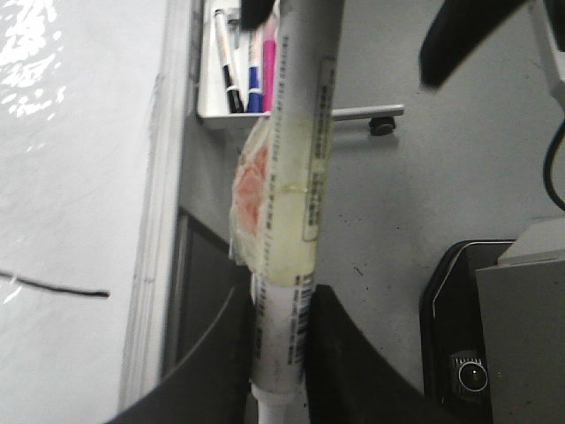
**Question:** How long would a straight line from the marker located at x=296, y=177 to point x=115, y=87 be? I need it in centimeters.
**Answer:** That's roughly 19.6 centimeters.

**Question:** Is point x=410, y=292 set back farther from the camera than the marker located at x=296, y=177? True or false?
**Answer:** True.

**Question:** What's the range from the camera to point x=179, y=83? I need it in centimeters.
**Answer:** It's 28.8 centimeters away.

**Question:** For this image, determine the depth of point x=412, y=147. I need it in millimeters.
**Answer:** The depth is 1145 millimeters.

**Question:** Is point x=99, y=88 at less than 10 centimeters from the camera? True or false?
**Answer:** False.

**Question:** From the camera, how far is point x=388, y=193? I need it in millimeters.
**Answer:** It's roughly 1112 millimeters from the lens.

